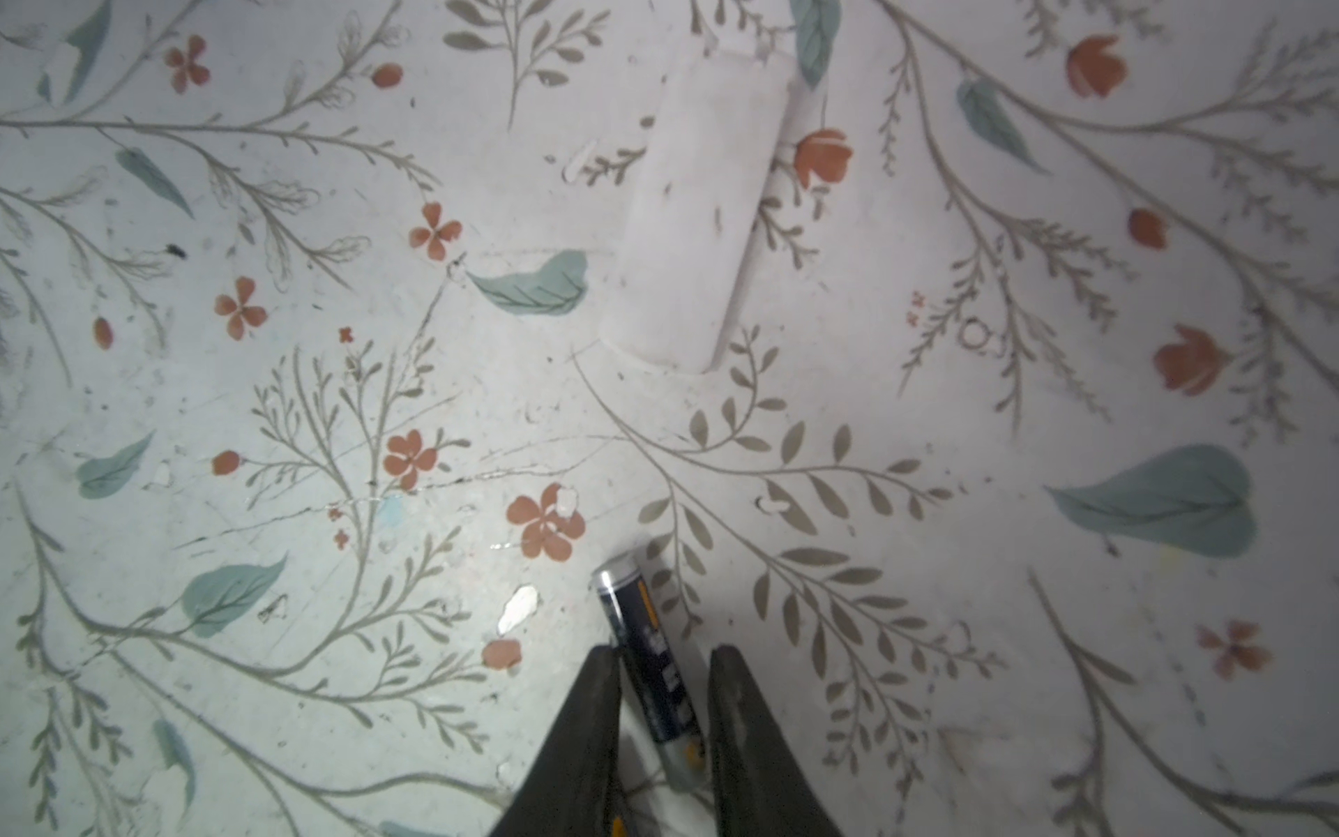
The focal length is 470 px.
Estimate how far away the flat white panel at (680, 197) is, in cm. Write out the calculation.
Physical span ≈ 2.4 cm
Edges: (637, 185), (753, 219)
Span in the image = √((753 − 637)² + (219 − 185)²) = 121 px
Distance from the camera = focal length × physical span ÷ span in the image = 470 × 2.4 ÷ 121 = 9.3 cm
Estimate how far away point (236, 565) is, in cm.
11.5
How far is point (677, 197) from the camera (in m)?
0.094
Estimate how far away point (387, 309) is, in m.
0.111
